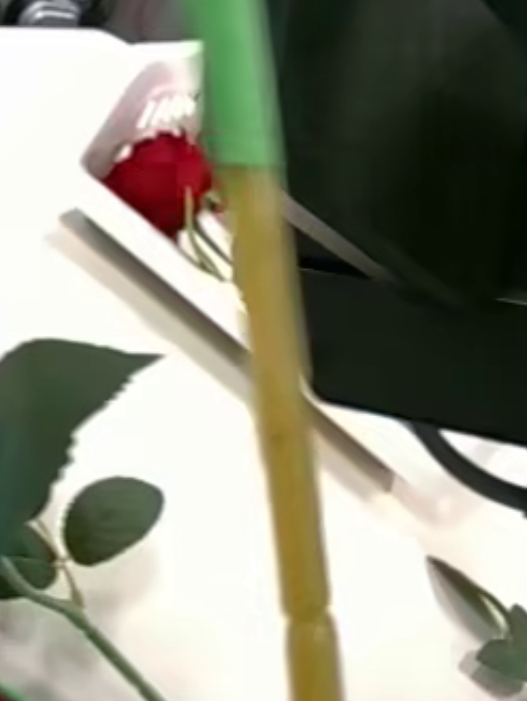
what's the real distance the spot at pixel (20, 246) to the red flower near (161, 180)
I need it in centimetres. It comes to 10.3 centimetres.
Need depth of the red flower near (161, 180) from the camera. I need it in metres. Around 0.574 metres.
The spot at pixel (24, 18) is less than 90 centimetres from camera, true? no
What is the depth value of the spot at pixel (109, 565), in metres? 0.392 metres from the camera.
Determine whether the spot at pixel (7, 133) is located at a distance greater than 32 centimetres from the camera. yes
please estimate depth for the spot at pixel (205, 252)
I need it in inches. It's 23.7 inches away.
